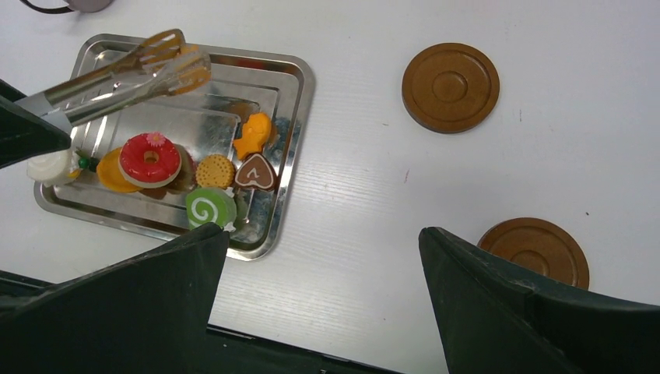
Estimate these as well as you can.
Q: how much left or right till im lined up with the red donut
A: Roughly 21.4 centimetres to the left.
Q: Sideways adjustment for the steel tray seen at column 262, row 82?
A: Approximately 8.2 centimetres to the left.
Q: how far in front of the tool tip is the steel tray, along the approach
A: Still 29.9 centimetres.
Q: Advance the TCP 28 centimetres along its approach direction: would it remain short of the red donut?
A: No.
